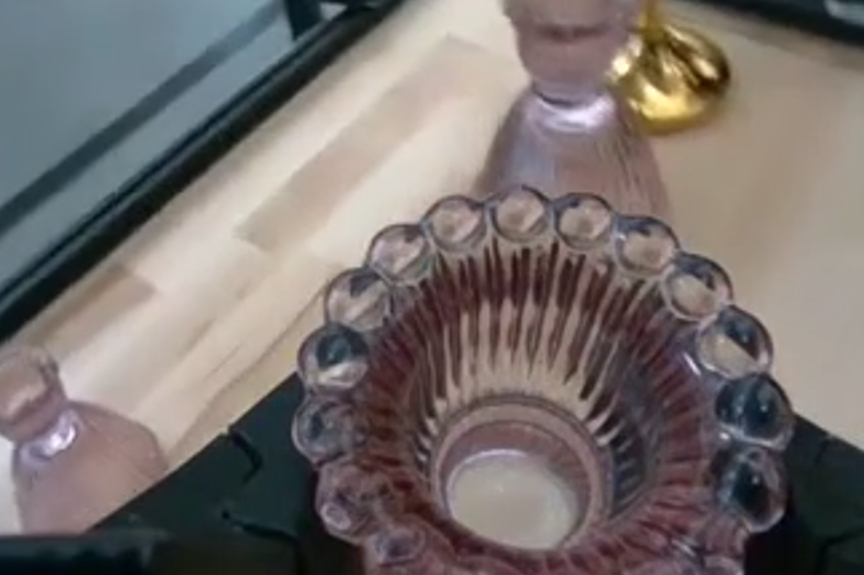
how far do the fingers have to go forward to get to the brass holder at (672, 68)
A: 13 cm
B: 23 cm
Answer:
B
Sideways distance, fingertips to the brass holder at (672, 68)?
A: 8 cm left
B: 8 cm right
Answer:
B
